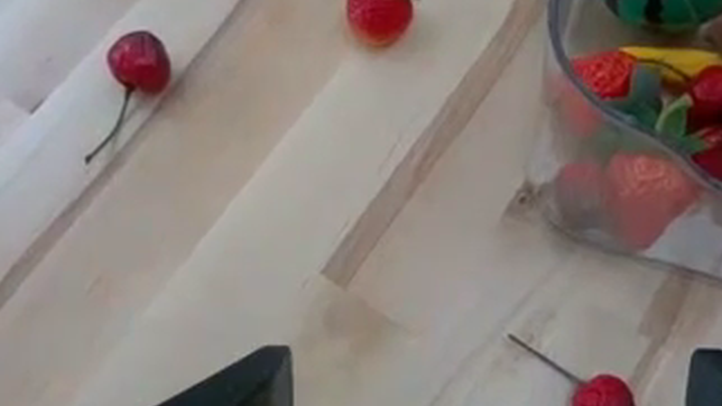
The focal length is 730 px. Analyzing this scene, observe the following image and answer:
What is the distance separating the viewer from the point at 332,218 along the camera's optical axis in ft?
0.911

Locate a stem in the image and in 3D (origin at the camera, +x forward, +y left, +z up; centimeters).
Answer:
(548, 362), at (25.3, -6.7, -5.7)

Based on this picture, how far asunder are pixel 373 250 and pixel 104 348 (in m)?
0.102

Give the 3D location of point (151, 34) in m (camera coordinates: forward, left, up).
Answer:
(0.294, 0.080, 0.064)

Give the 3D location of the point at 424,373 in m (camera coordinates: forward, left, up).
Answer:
(0.255, -0.023, -0.061)

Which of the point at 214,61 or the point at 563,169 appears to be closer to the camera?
the point at 563,169

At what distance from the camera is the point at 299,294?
268mm

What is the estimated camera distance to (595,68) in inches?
10.24

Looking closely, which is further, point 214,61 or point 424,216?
point 214,61

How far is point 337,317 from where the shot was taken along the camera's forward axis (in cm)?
26.4

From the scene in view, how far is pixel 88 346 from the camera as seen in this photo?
0.871ft

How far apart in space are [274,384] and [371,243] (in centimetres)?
18.0

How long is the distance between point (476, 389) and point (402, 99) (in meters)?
0.118

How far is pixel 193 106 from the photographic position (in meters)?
0.298

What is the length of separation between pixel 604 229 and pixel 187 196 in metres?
0.158

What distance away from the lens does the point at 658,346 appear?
25.3cm

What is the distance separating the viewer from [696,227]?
244 mm
